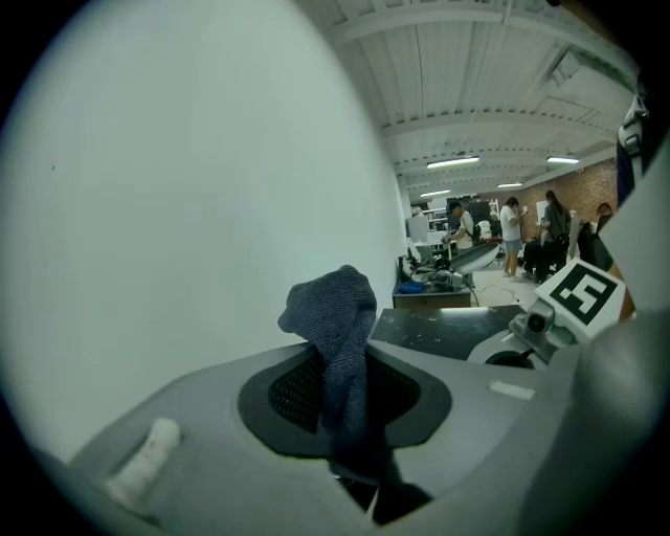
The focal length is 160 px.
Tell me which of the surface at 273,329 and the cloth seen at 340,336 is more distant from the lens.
the surface at 273,329
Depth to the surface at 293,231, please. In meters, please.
0.221 m
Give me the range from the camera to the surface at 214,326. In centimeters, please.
11.2 cm
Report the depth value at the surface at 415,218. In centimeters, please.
376.5 cm
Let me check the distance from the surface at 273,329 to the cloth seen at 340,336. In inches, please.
4.6 in
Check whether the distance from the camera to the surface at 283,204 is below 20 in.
yes
